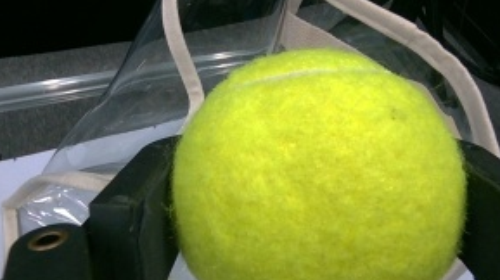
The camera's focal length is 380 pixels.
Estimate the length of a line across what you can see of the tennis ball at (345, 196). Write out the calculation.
True size: about 6.0 cm
Opposite edges: (173, 196), (464, 196)
Size in pixels = 464 - 173 = 291 px
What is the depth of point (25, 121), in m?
1.11
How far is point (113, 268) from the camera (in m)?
0.07
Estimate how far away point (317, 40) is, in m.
0.24
